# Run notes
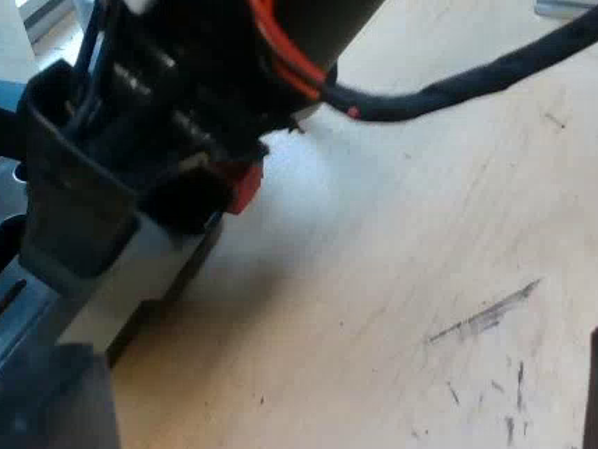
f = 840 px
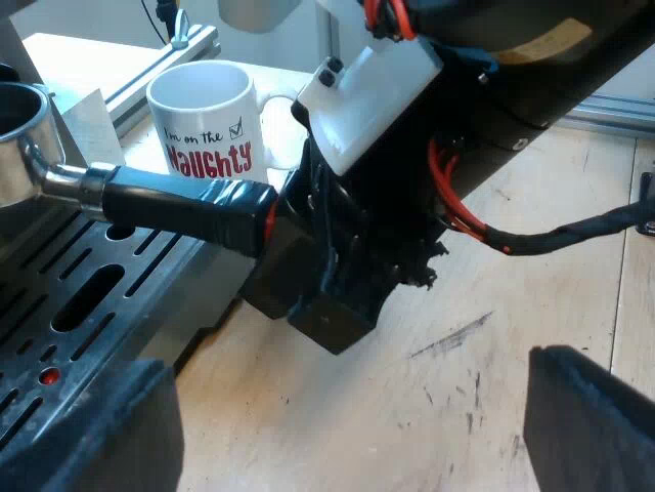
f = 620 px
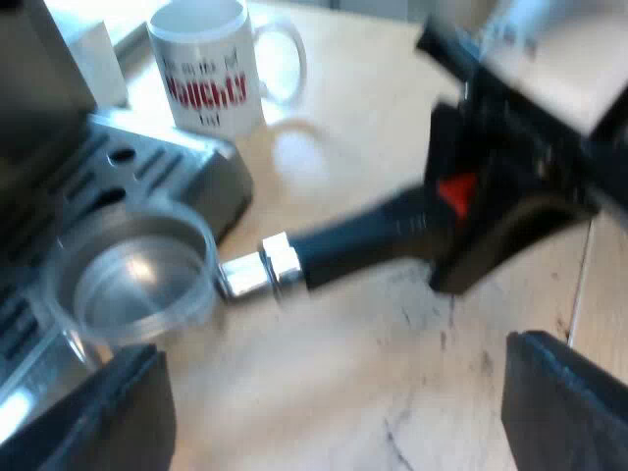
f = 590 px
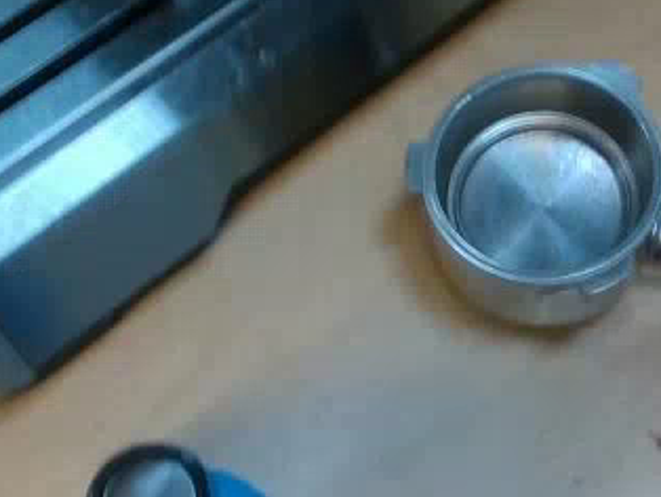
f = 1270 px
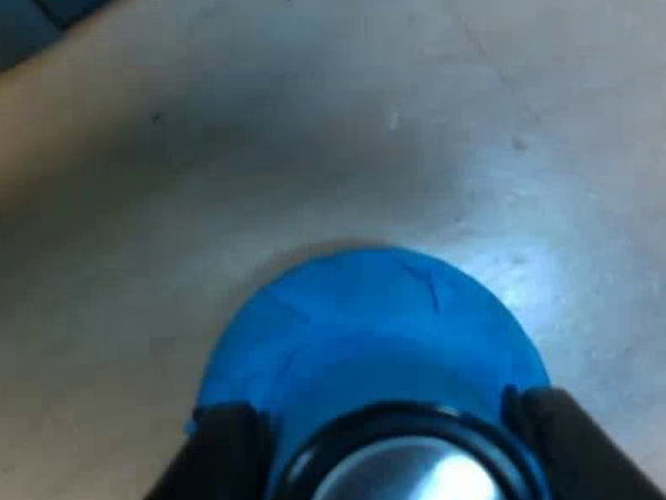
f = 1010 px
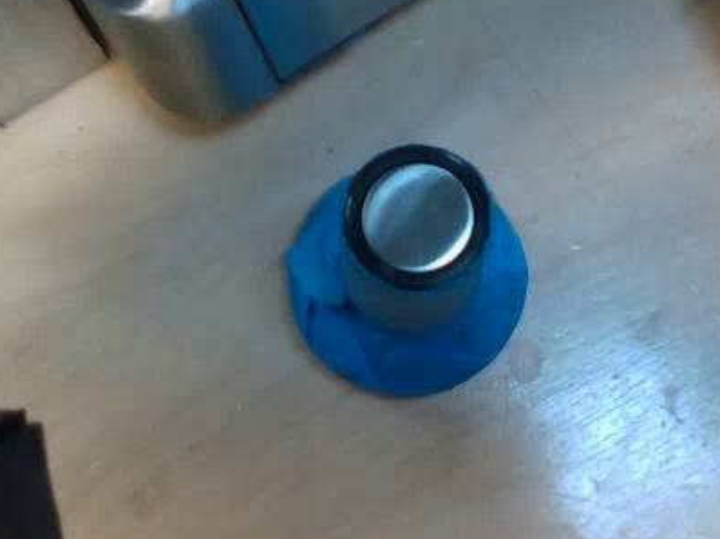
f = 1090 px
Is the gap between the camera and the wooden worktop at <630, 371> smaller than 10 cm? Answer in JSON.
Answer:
{"estimate": false}
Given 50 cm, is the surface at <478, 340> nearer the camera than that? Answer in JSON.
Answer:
{"estimate": true}
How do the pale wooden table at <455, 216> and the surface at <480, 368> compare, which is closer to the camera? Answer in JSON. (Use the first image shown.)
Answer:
{"estimate": "surface at <480, 368>"}
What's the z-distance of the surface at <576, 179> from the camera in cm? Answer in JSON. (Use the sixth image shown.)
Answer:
{"estimate_cm": 24.6}
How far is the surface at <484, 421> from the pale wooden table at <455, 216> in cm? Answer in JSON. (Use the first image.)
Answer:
{"estimate_cm": 12.7}
